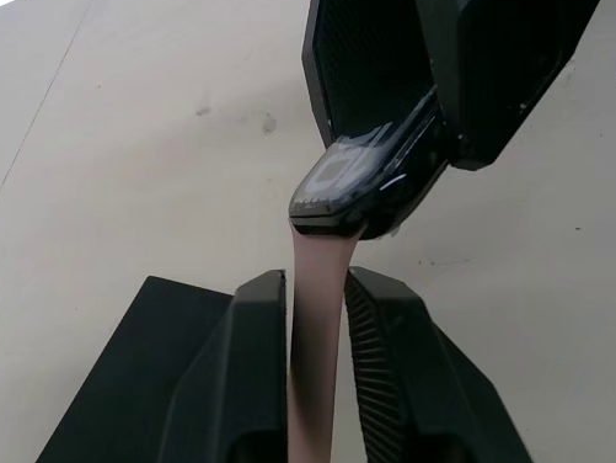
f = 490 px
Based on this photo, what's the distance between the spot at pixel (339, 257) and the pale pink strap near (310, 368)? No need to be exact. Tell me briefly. 21 mm or so.
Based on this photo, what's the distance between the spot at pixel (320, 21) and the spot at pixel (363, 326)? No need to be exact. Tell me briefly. 65 mm or so.
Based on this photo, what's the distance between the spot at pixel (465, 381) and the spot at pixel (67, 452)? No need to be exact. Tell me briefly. 158 mm or so.
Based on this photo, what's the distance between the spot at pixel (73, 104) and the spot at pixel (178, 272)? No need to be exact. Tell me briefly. 204 mm or so.
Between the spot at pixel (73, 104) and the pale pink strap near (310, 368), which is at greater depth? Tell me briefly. The spot at pixel (73, 104) lies farther out.
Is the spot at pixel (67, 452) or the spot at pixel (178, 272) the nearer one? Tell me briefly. That would be the spot at pixel (67, 452).
